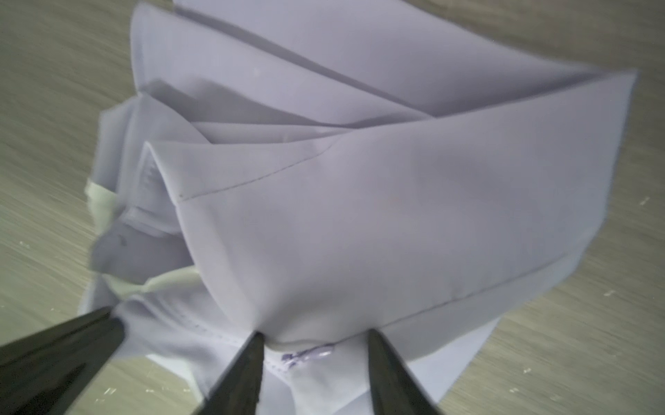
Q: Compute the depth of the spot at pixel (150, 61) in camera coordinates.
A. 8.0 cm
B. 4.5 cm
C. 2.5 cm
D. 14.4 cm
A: D
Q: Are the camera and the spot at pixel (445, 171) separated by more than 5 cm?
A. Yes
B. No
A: A
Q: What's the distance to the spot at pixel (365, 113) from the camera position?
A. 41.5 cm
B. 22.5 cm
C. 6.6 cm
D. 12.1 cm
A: D
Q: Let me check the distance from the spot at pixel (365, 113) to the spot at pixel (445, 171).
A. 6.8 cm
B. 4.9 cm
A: B
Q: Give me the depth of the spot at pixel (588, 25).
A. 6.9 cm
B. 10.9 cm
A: B
